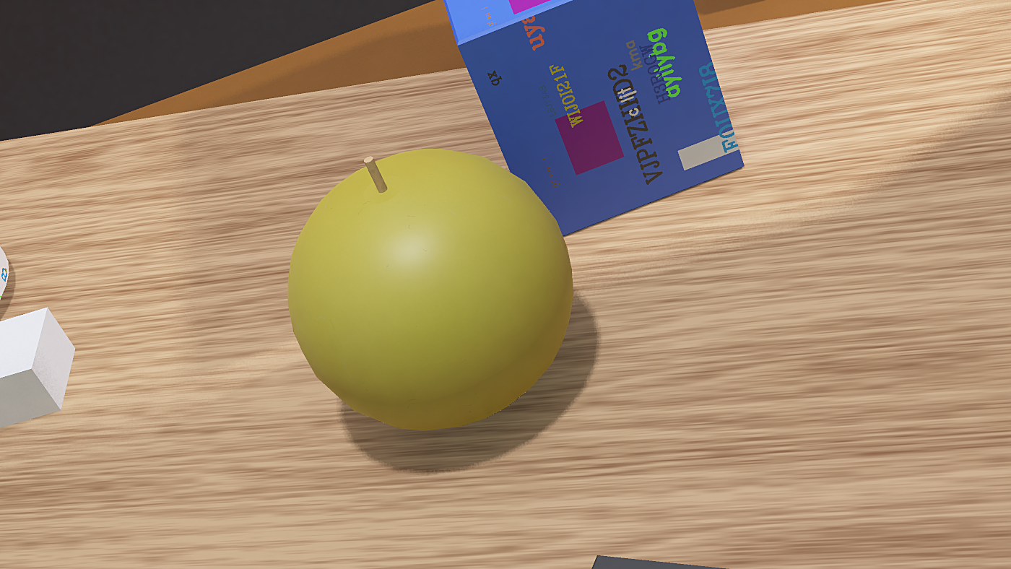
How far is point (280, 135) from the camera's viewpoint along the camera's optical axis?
62.0cm

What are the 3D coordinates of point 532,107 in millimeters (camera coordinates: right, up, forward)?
(8, 51, 490)

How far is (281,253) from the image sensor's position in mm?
564

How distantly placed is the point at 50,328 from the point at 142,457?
6.7 cm

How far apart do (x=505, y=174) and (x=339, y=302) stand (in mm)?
58

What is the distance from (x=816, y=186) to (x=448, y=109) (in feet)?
0.493

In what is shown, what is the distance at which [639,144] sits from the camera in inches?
19.86

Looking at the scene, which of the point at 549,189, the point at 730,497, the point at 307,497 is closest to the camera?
the point at 730,497

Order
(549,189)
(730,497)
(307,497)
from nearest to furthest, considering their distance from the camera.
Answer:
(730,497) < (307,497) < (549,189)

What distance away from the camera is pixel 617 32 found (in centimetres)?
48.1

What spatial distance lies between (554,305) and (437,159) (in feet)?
0.162

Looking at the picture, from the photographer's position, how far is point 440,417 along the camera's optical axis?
1.456 ft

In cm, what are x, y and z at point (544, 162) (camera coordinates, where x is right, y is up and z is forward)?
(1.1, 3.6, 50.2)

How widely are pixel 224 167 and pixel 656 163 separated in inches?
7.12

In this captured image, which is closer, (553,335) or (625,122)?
(553,335)

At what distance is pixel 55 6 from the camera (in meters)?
2.383

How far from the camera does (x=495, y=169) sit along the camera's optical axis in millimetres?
452

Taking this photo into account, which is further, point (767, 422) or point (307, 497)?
point (307, 497)

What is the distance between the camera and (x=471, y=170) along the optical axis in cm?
44.6

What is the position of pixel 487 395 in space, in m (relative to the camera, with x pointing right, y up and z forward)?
(-0.005, -0.029, 0.442)

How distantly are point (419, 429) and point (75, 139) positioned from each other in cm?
27.5

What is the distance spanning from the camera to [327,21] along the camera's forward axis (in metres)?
2.091
